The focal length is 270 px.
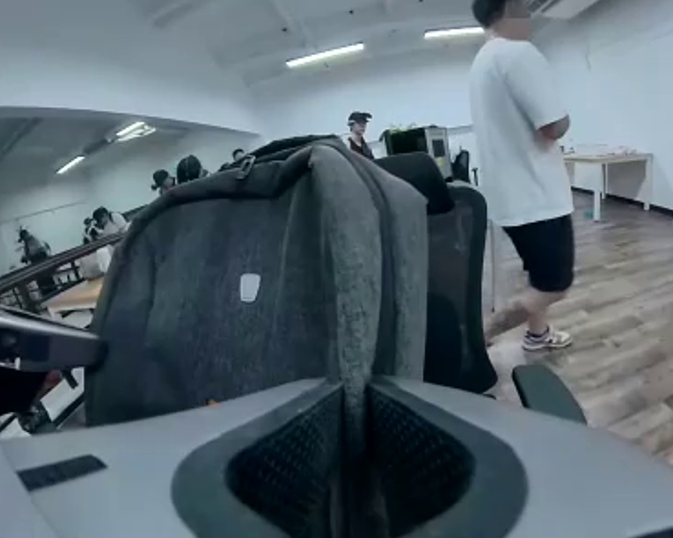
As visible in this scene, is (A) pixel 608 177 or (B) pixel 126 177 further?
(B) pixel 126 177

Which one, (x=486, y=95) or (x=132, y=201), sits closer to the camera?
(x=486, y=95)

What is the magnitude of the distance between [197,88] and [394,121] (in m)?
3.65

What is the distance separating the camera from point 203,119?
3935 mm

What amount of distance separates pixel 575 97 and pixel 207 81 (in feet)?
20.28

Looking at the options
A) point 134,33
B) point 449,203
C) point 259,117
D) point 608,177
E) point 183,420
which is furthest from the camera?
point 259,117

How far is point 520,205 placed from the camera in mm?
855

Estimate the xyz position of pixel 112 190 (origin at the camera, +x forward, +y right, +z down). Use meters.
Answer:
(4.796, -4.716, -1.543)

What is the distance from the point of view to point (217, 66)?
4.05m

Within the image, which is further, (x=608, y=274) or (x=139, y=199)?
(x=139, y=199)

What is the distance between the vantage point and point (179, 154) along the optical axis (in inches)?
201.87

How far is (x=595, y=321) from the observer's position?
131.7 centimetres

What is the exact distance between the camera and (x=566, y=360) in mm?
1172

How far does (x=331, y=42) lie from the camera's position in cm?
395.9

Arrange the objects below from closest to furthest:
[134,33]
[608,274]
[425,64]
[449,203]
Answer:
[449,203] → [608,274] → [134,33] → [425,64]

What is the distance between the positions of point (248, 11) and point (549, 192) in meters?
4.63

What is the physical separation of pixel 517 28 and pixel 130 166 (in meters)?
6.66

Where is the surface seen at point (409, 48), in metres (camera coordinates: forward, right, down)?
(4.355, 1.388, -4.346)

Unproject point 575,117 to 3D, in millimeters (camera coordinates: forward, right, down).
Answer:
(3211, 3933, -2459)

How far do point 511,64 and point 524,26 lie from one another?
27.8 centimetres

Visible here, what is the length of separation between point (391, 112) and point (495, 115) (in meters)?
4.88

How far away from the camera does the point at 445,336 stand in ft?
2.47

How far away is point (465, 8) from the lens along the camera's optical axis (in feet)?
10.48
